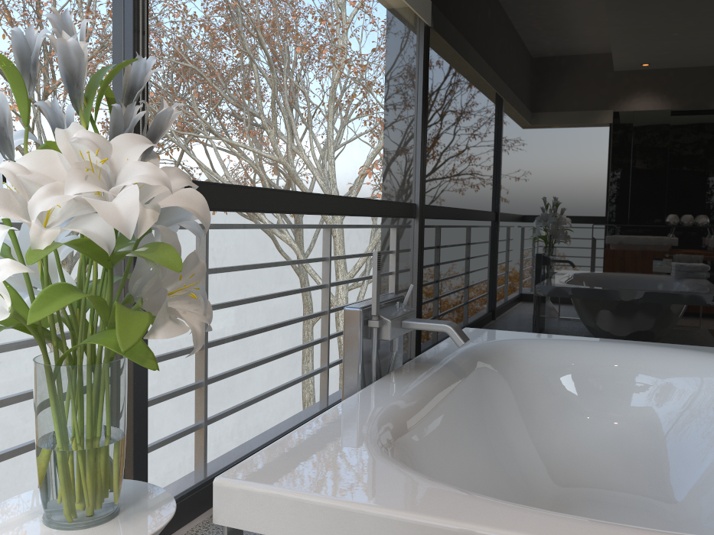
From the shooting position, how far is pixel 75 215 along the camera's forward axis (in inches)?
38.1

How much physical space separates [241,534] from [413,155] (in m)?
6.54

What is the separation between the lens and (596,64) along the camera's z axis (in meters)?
3.84

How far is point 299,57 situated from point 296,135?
20.7 ft

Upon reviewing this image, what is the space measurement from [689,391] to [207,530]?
175 centimetres

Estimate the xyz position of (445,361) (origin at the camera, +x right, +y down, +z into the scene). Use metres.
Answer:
(0.30, 0.32, 2.28)

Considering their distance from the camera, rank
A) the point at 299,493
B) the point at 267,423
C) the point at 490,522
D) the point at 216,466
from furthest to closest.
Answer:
the point at 216,466, the point at 267,423, the point at 299,493, the point at 490,522

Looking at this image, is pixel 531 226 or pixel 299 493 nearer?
pixel 299 493

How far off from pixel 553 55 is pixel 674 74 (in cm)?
67

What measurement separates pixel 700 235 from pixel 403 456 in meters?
2.87

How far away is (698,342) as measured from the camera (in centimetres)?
372

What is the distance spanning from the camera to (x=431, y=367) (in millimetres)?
2178

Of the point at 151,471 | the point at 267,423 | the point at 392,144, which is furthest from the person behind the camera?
the point at 392,144

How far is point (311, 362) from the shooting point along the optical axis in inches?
688

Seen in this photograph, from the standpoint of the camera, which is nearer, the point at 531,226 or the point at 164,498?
the point at 164,498

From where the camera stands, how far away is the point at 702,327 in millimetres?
3711

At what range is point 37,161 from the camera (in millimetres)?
972

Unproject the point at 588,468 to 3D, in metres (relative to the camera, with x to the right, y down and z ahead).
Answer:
(0.85, 0.74, 2.48)

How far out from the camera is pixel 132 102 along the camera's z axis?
1133 mm

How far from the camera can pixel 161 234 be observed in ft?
3.53

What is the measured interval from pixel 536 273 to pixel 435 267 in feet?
2.03

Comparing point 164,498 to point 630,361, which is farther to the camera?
point 630,361

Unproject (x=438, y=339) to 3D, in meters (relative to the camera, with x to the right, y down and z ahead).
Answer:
(0.51, 0.46, 4.29)
